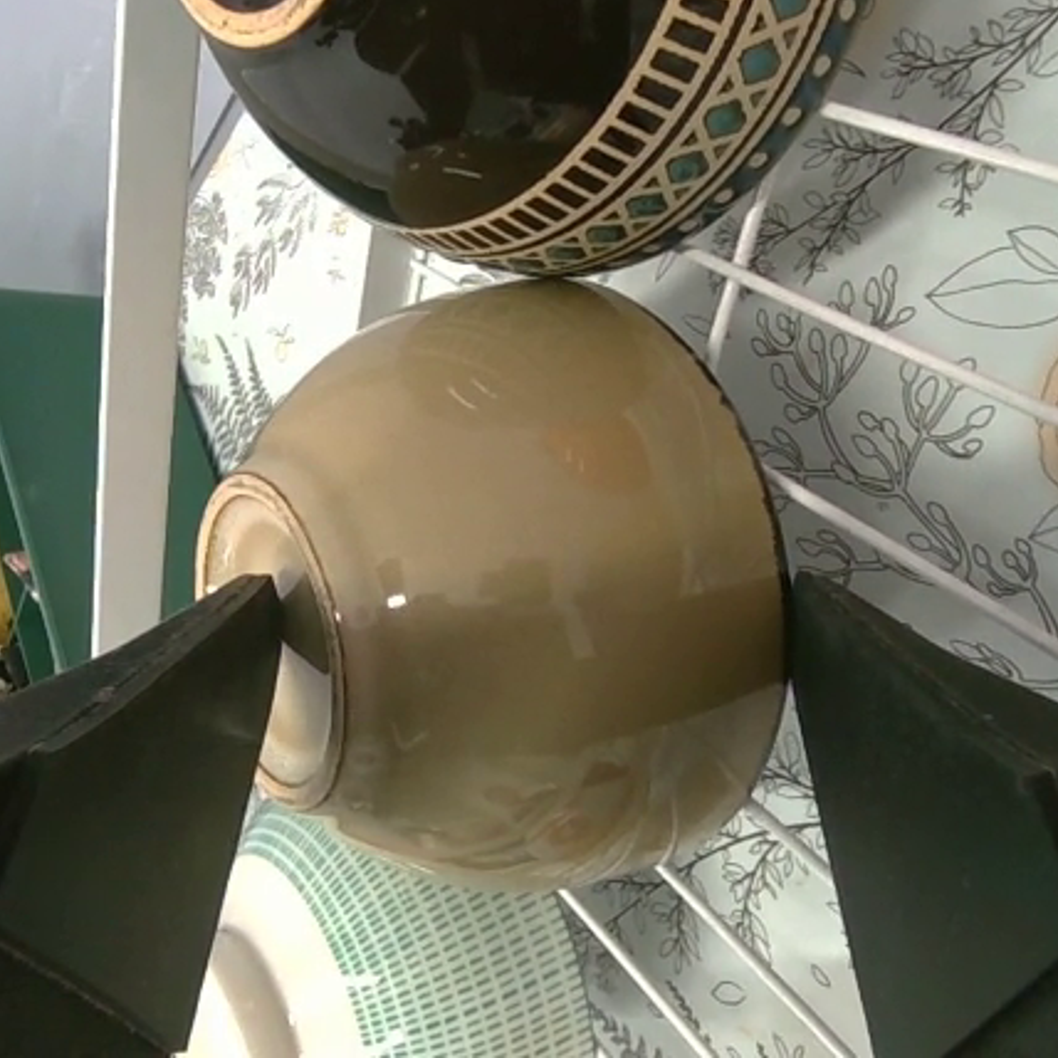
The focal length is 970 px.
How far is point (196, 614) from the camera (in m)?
0.125
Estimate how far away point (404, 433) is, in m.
0.132
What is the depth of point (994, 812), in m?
0.083
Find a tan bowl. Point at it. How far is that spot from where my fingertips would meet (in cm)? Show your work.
Where the fingertips would meet: at (535, 601), depth ~ 14.9 cm
Tan bowl: at (507, 512), depth ~ 12.6 cm
Ahead = object depth - fingertip depth = 12.6 - 14.9 = -2.3 cm
Right of the fingertips ~ -0.3 cm
Down from the fingertips ~ -1.4 cm
Total distance = sqrt(ahead**2 + right**2 + down**2) = sqrt((-2.3)**2 + (-0.3)**2 + (-1.4)**2) = 2.7 cm
